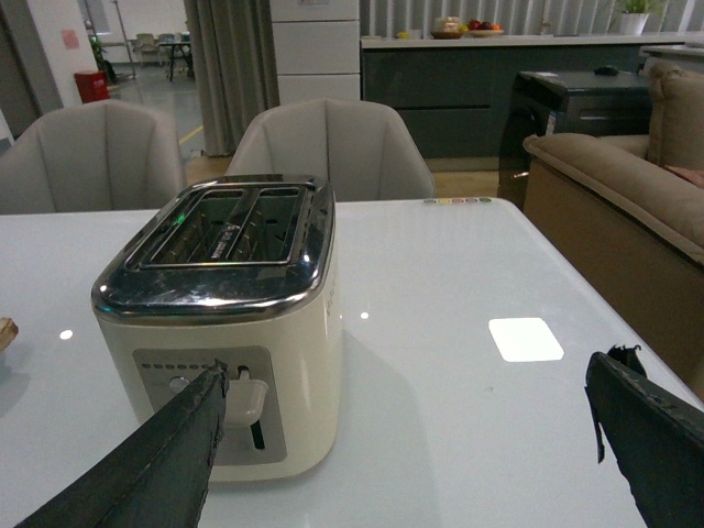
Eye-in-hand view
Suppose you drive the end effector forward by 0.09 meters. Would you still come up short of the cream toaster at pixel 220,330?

Yep

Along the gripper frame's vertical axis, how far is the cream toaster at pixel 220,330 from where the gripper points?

Down by 0.088 meters

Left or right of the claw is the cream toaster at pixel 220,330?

Left

